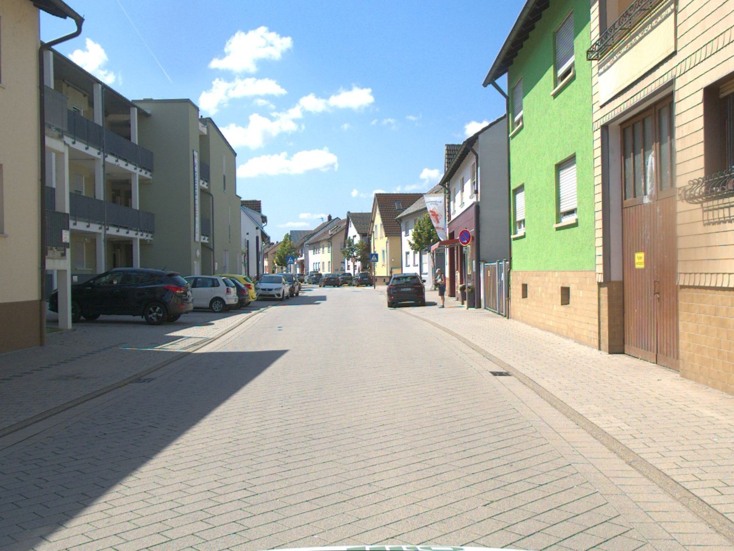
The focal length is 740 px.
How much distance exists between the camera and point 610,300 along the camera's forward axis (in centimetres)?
1334

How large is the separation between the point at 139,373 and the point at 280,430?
5904 millimetres

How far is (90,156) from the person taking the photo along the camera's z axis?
30.8 meters

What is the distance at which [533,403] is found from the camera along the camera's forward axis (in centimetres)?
909

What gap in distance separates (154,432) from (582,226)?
10.1 m

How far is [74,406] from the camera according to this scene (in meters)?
9.39

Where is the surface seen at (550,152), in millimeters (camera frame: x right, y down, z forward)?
(4340, -2761, 17502)

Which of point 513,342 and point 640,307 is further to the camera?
point 513,342

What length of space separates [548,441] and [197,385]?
5.81 metres

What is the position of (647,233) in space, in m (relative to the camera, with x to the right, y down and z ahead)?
(4.67, -0.67, 12.32)

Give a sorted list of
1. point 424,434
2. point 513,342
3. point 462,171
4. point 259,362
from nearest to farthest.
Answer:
1. point 424,434
2. point 259,362
3. point 513,342
4. point 462,171

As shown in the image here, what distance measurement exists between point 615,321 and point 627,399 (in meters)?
4.76

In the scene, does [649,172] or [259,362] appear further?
[259,362]

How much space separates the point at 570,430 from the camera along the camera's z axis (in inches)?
292

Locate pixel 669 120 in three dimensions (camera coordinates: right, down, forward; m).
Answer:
(4.63, -2.26, 11.34)

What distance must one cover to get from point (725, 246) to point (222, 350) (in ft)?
35.3

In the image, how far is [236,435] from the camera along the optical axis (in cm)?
729

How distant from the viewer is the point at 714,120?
9.16m

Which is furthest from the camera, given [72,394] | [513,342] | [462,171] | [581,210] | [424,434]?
[462,171]

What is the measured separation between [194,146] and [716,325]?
1365 inches

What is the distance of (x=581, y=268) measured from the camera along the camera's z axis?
15102 mm

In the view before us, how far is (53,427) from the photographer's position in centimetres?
815

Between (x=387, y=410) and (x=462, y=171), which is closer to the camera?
(x=387, y=410)
